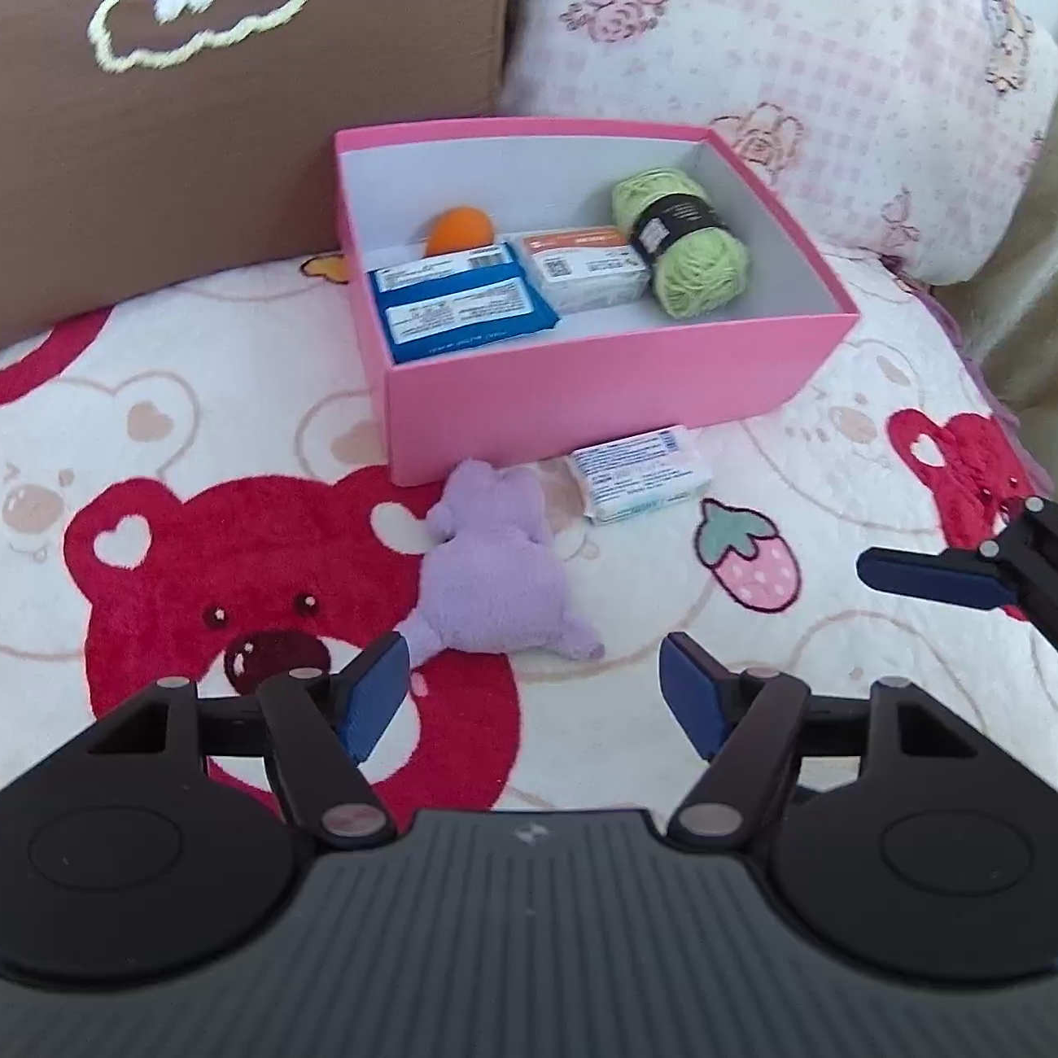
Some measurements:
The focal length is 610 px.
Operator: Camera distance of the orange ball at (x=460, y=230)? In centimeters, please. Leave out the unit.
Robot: 39.2
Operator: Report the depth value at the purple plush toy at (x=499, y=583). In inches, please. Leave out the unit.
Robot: 11.3
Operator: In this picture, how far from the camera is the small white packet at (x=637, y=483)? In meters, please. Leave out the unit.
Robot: 0.343
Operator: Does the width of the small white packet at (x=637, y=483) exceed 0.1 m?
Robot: no
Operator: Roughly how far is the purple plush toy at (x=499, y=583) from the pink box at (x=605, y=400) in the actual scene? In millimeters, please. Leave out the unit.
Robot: 111
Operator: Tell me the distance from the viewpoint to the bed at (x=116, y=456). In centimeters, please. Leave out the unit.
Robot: 30.8
